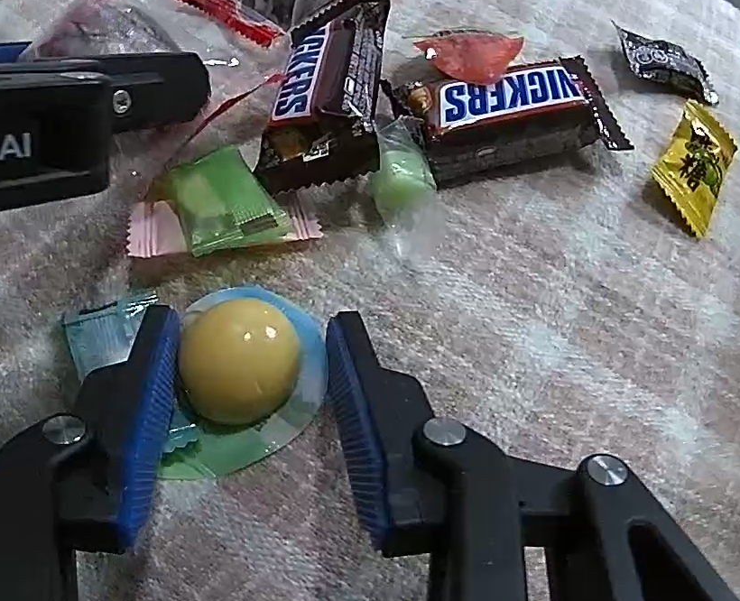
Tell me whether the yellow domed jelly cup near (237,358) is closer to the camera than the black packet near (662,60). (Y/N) Y
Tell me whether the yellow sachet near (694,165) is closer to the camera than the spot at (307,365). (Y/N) N
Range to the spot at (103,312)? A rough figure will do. That's 12 centimetres.
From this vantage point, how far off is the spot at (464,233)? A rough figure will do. Maybe 15 centimetres.
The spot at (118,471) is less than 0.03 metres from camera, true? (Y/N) N
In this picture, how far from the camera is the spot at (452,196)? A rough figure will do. 15 centimetres.
